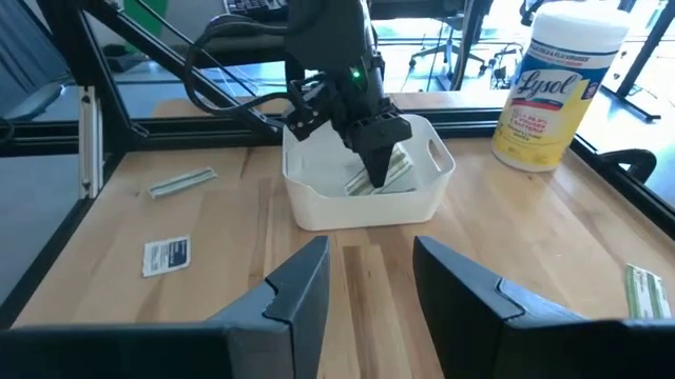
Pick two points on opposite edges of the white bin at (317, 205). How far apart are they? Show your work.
Physical size ~ 19.8 cm
Edge pixels: (284, 179), (455, 165)
Apparent size = sqrt((455 - 284)**2 + (179 - 165)**2) = 172 px
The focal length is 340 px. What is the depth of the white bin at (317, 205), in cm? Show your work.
Distance = focal length * physical size / apparent size = 340 * 19.8 / 172 = 39.1 cm
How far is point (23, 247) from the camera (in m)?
0.384
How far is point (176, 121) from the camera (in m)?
0.566
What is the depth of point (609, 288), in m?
0.362
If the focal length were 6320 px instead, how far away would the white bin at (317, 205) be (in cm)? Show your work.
Distance = focal length * physical size / apparent size = 6320 * 19.8 / 172 = 727.5 cm
